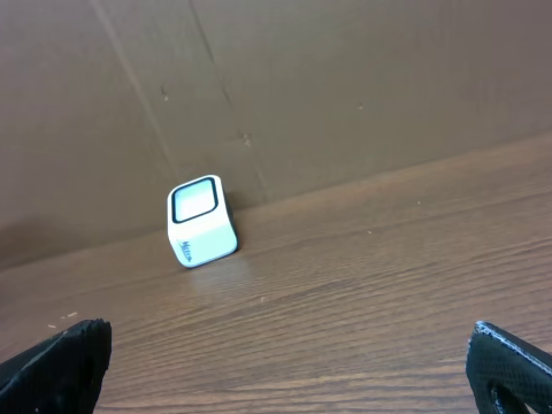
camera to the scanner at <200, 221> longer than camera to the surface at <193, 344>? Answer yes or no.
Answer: yes
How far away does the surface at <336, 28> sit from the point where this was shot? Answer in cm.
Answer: 52.8 centimeters
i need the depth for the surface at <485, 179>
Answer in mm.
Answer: 492 millimeters
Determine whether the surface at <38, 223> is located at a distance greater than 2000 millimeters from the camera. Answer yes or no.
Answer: no
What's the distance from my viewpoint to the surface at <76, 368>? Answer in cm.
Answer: 8.3 centimeters
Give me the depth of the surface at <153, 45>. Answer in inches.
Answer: 22.8 inches
